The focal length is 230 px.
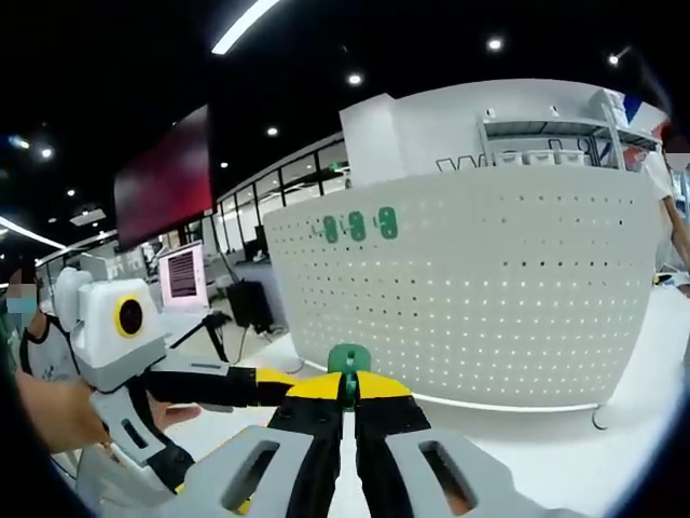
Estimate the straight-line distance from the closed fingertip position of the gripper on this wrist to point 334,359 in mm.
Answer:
20

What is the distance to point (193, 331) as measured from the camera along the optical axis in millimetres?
565

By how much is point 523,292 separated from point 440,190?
16.8 centimetres

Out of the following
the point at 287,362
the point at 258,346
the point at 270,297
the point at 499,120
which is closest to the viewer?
the point at 287,362

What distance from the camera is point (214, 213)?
53.6cm

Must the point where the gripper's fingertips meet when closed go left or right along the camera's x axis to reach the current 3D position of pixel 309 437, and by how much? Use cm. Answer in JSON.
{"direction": "left", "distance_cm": 2.3}

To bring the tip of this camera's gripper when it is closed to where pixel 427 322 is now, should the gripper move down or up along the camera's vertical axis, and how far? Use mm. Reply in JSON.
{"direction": "down", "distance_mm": 25}

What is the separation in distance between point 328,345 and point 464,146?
2.594 meters

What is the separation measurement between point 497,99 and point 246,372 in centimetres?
303.5

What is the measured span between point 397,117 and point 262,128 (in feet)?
7.639

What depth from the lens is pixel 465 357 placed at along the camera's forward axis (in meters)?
0.292

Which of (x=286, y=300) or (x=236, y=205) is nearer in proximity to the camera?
(x=286, y=300)

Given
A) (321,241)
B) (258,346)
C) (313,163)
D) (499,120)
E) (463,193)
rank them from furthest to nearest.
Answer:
1. (313,163)
2. (258,346)
3. (499,120)
4. (321,241)
5. (463,193)

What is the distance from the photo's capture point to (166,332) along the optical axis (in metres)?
0.533

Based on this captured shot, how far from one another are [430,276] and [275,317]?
2435mm

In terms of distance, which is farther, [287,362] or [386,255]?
[287,362]

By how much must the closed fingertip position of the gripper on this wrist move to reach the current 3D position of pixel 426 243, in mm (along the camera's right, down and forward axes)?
(90, -87, 158)

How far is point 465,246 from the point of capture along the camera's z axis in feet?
0.840

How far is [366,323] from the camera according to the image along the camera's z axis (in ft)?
1.255

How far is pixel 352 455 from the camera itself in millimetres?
259

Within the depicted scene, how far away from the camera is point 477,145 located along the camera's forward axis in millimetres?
1978

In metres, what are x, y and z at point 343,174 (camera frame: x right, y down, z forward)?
(-0.090, -1.542, 3.566)

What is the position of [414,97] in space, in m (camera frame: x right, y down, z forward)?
(0.819, -2.114, 2.178)

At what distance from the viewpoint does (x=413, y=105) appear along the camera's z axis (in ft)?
7.299

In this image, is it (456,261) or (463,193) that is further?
(456,261)

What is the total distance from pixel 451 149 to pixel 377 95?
1.109m

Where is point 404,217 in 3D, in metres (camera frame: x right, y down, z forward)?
(0.074, -0.066, 0.292)
